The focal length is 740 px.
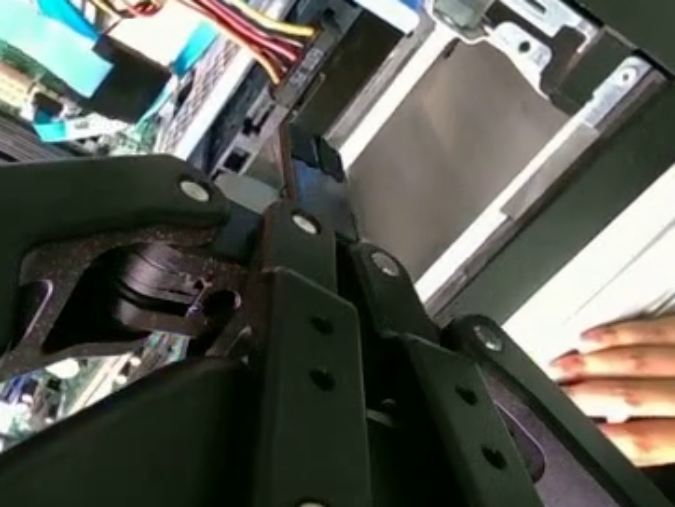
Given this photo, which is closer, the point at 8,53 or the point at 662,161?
the point at 662,161

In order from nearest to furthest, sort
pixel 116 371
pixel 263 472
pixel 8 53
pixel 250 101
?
pixel 263 472 < pixel 250 101 < pixel 8 53 < pixel 116 371

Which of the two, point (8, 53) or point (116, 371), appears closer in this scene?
point (8, 53)

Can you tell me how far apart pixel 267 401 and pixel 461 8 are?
14.5 cm

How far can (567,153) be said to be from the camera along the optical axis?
0.201 m

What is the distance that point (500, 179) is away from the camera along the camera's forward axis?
249 mm

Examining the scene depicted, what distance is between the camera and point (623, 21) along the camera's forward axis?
177mm

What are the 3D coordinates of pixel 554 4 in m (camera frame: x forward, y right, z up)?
(0.177, 0.050, 0.058)

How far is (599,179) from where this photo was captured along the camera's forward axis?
200 mm

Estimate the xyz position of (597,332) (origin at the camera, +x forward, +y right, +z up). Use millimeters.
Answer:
(458, 151, -46)

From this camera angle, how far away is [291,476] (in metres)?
0.070

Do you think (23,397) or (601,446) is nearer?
(601,446)

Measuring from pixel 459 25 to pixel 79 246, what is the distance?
0.136m

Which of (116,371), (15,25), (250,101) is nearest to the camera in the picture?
(15,25)

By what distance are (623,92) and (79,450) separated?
6.62 inches

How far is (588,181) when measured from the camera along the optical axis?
200 millimetres

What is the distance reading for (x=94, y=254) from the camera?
9.6cm

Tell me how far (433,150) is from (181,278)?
0.215m

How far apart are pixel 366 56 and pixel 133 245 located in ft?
0.366

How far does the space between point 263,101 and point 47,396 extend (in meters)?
0.307

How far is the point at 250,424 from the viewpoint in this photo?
77mm

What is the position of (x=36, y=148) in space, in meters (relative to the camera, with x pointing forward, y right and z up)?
(0.339, -0.145, 0.051)

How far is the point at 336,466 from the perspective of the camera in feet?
0.245
